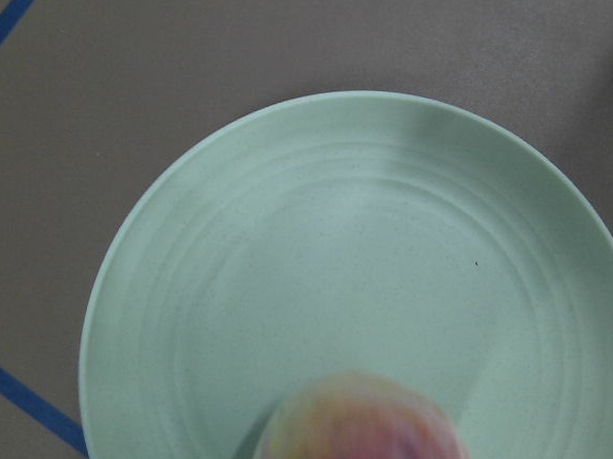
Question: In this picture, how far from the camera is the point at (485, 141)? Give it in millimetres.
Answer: Approx. 207 mm

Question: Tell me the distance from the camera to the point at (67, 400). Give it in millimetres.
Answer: Approx. 227 mm

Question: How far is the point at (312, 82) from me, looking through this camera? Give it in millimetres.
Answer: Approx. 232 mm

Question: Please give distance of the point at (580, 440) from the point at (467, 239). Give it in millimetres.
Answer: Approx. 95 mm

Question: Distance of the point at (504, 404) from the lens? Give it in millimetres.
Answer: Approx. 213 mm

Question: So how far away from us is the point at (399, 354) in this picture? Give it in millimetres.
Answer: Approx. 218 mm

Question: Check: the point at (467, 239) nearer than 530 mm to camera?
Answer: Yes

